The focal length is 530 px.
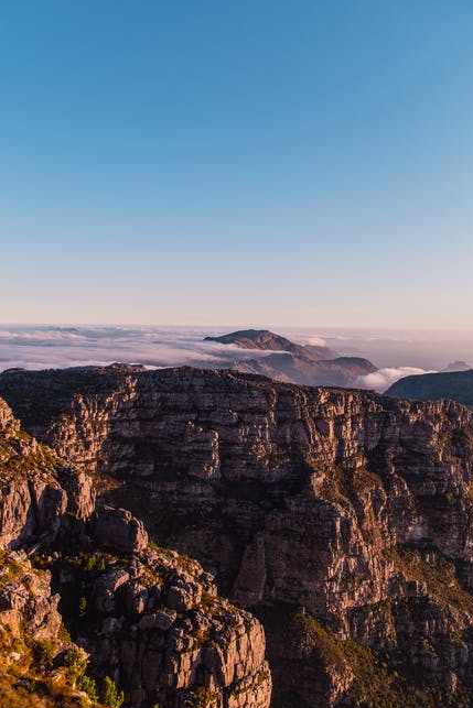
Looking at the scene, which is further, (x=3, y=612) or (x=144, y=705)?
(x=144, y=705)

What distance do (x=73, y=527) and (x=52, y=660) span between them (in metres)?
27.0

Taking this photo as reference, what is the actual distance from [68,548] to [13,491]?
1158 cm

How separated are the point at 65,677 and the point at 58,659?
11.0 feet

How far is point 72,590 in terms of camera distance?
69.2m

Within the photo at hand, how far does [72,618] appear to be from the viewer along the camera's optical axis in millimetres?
66236

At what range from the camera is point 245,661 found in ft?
232

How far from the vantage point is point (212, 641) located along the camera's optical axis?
68.1 meters

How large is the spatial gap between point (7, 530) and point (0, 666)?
106 ft

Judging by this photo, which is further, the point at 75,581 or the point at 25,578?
the point at 75,581

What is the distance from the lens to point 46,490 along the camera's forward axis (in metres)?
79.1

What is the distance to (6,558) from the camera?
2389 inches

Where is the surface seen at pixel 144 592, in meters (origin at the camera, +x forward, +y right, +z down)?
(69.80, -12.06, 31.55)

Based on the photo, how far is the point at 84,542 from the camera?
77.4 metres

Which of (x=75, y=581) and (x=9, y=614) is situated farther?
(x=75, y=581)

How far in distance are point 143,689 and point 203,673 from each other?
7.40 metres

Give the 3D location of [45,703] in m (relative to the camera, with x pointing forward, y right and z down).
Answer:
(40.87, -14.68, 26.94)

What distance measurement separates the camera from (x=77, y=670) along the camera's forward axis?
5448cm

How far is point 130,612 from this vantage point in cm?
6805

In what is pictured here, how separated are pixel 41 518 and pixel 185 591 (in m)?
23.9

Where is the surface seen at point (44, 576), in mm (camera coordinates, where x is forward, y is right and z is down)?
(66196, -24061, 28034)
